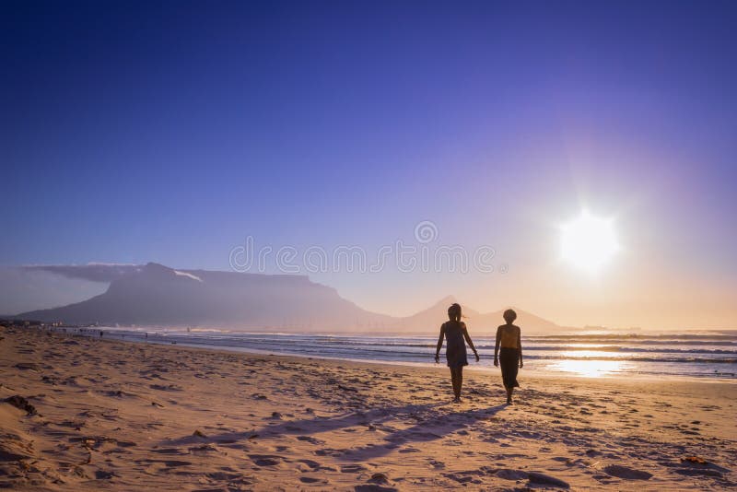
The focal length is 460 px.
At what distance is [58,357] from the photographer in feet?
45.3

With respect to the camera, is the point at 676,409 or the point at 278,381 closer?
the point at 676,409

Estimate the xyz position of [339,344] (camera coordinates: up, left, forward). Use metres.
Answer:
(-12.46, 3.69, 58.53)

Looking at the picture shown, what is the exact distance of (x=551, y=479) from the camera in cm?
477

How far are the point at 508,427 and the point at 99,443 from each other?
20.3 ft

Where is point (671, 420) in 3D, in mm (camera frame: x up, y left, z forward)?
(-3481, -6034, 9188)

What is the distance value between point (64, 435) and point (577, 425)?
7.88 meters

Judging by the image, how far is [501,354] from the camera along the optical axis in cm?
1155

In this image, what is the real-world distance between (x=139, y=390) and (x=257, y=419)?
313 centimetres

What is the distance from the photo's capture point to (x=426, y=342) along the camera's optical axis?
71125 mm

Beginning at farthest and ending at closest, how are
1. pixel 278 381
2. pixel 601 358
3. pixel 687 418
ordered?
pixel 601 358, pixel 278 381, pixel 687 418

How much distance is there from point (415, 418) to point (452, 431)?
1.13 meters

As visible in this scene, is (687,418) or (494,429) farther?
(687,418)

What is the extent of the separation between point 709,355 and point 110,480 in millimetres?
41644

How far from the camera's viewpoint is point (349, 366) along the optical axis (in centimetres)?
2277

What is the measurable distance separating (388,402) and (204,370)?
7052 mm

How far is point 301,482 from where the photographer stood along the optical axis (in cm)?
433

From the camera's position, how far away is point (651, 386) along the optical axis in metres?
15.9

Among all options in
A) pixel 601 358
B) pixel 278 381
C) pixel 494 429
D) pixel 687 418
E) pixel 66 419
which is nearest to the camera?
pixel 66 419

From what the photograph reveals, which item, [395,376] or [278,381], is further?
[395,376]

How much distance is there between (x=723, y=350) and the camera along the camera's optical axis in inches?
1563

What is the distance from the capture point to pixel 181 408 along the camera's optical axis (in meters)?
7.62

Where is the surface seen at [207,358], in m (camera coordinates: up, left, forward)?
(-5.22, 7.44, 21.33)
